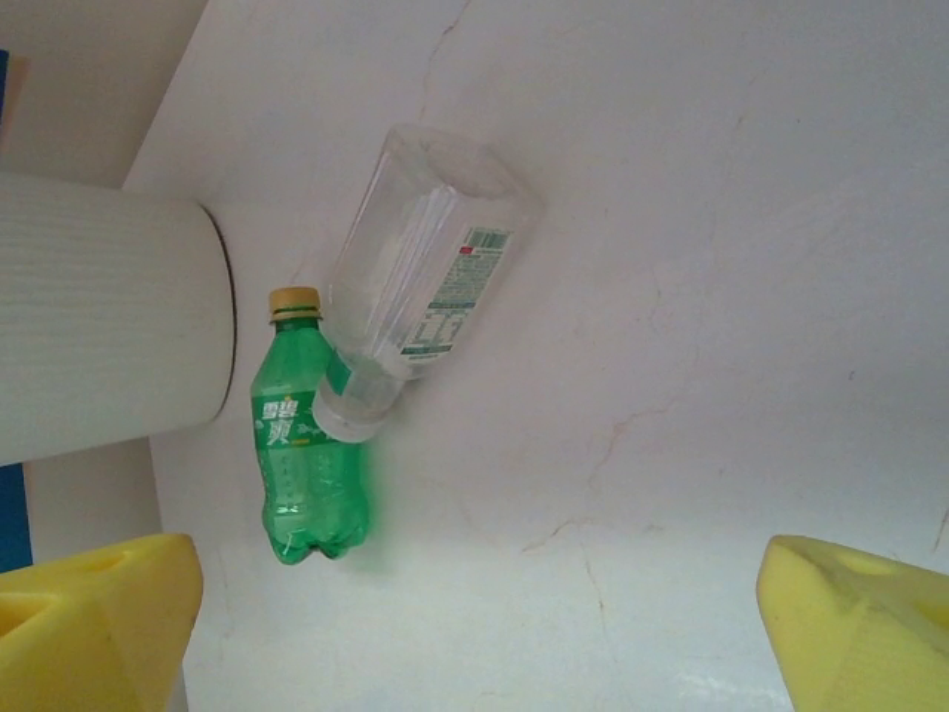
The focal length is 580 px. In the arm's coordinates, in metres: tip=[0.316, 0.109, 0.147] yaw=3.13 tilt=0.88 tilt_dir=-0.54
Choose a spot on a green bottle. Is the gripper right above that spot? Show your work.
Green bottle: at (315, 496)
Going straight down, the gripper lands at: (783, 443)
Error right in the picture ≈ -0.236 m
Error up in the picture ≈ -0.062 m
Picture right, in the arm's axes = (cos(yaw), sin(yaw)) = (cos(3.13), sin(3.13)) = (-1.000, 0.012)
Picture up, in the arm's axes = (-sin(yaw), cos(yaw)) = (-0.012, -1.000)
Move = error right × picture right + error up × picture up = -0.236 × (-1.000, 0.012) + (-0.062) × (-0.012, -1.000) = (0.237, 0.059) m
New position = tip + move = (0.316, 0.109) + (0.237, 0.059) = (0.553, 0.168) m
Length of the move = √(0.237² + 0.059²) = 0.244 m
Lined up (within 0.02 m)? 0.244 ≥ 0.02, so no
